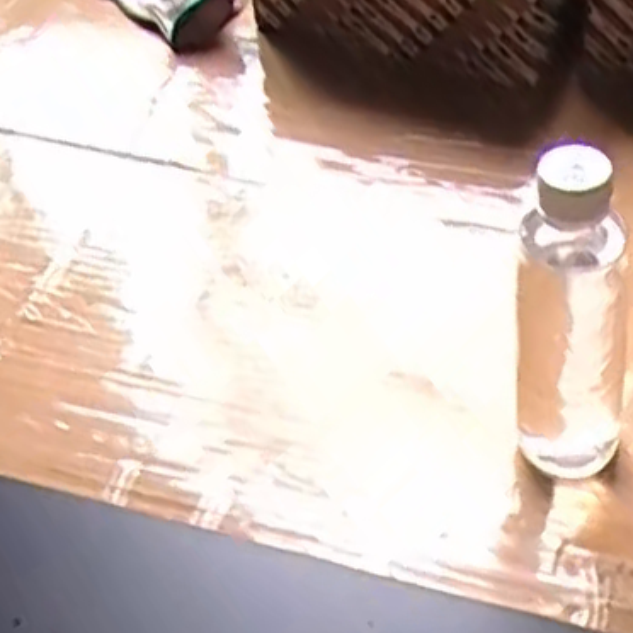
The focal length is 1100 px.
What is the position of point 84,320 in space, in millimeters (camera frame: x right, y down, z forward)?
(-135, 2, 654)

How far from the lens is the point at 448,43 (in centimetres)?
76.8

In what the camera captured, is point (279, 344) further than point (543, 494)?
Yes

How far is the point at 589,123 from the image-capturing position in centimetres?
76.1

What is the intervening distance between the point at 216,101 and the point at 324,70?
9.4 centimetres

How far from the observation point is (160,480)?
1.944 feet

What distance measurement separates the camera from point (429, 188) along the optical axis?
714mm

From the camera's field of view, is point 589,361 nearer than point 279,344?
Yes

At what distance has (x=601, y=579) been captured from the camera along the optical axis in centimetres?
52.5

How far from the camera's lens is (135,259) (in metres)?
0.73

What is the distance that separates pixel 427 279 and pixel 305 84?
228 mm

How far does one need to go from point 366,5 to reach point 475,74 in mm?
91

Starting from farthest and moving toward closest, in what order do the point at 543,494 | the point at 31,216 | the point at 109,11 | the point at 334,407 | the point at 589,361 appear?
the point at 109,11 → the point at 31,216 → the point at 334,407 → the point at 543,494 → the point at 589,361

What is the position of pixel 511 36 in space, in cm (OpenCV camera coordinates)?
(13.6, -19.5, 75.5)

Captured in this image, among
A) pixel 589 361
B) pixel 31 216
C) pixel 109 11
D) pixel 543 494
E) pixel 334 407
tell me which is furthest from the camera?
pixel 109 11

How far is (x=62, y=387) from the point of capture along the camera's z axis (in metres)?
0.64

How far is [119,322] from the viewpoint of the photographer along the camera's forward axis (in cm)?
66.9

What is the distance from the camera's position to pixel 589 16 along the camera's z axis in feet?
2.45

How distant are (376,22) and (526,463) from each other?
35.2 centimetres

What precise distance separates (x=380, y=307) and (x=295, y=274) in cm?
6.1

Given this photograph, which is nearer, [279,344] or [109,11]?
[279,344]

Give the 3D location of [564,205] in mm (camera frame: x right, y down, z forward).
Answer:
(105, -47, 459)

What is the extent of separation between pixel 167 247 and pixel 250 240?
2.21 inches
